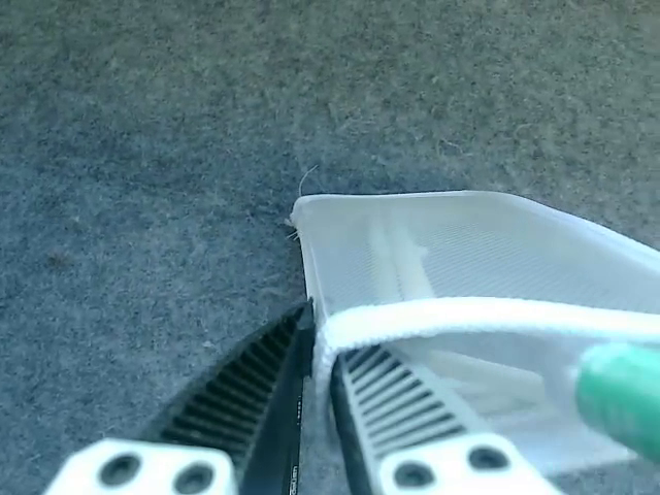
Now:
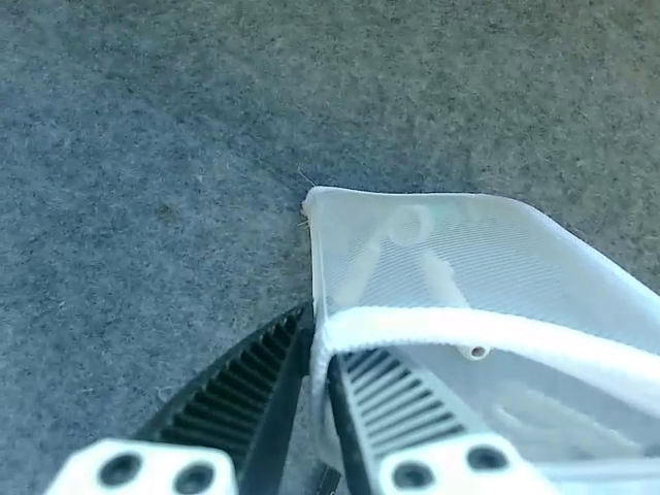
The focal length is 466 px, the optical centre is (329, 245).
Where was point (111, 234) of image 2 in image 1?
[7, 303]
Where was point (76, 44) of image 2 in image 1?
out of view
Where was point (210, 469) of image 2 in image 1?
on the gripper
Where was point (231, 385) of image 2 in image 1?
on the gripper
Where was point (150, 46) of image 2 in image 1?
out of view
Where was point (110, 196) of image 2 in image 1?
out of view
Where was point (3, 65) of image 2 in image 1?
out of view
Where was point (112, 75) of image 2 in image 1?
out of view
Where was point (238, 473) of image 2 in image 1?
on the gripper
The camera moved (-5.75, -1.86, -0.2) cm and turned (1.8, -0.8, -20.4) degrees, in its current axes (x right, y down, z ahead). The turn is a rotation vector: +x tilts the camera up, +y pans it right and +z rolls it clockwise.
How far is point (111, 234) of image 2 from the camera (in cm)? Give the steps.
Match in image 1: (7, 303)
Lens distortion: small
Corrected for the turn = (7, 303) rotated by (-1.8, 0.8, 20.4) degrees = (14, 203)
Parallax in x = 14 - 111 = -97 px
Pixels from centre = 14 - 329 = -315 px
Depth = (focal length * move right - pixels from centre * move ahead) / parallax = (466 * (-5.75) - (-315) * (-0.2)) / (-97) = (-2679.5 - 63) / (-97) = -2742.5 / (-97) = 28.3 cm
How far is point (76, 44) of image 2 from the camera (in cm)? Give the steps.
Match in image 1: out of view, so can't triangulate
Estimated depth: about 30.6 cm
